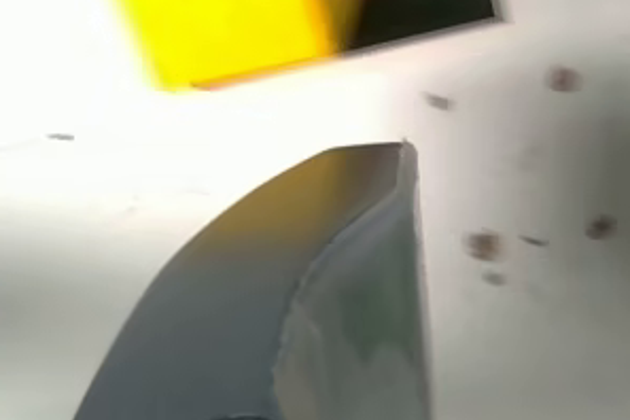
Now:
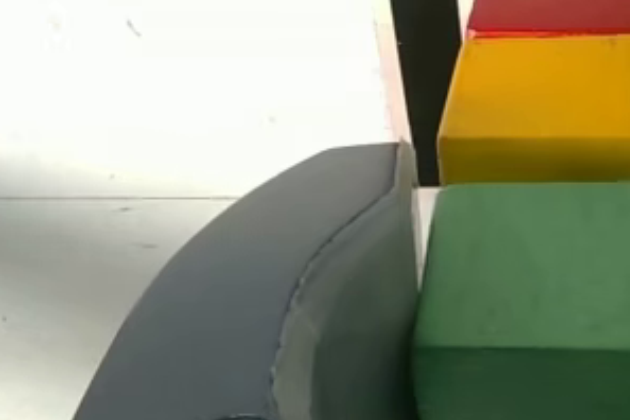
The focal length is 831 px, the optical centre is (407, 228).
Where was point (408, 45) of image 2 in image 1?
out of view
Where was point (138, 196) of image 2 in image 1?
out of view
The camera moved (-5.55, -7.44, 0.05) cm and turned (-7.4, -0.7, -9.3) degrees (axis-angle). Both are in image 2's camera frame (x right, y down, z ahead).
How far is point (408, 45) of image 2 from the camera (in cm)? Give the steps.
Match in image 1: out of view, so can't triangulate
Estimated depth ≈ 22.7 cm
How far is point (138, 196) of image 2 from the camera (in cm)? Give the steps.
Match in image 1: out of view, so can't triangulate
Estimated depth ≈ 27.9 cm
